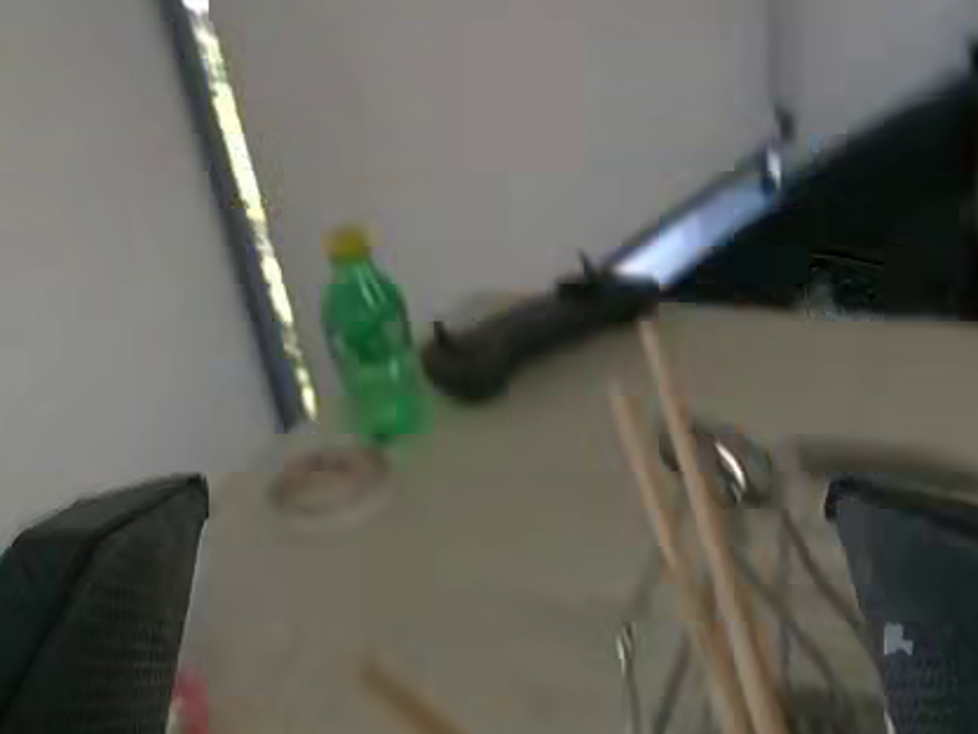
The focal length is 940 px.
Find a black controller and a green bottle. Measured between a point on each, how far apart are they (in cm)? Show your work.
Black controller: at (472, 362), depth ≈ 72.1 cm
Green bottle: at (364, 310), depth ≈ 65.6 cm
Gap in the image plane ≈ 8.5 cm
Depth gap = 72.1 - 65.6 = 6.5 cm
Distance = √(gap in the image plane² + depth gap²) = √(8.5² + 6.5²) = 10.7 cm
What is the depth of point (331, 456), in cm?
68.3
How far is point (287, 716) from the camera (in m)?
0.457
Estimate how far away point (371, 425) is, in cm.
69.1
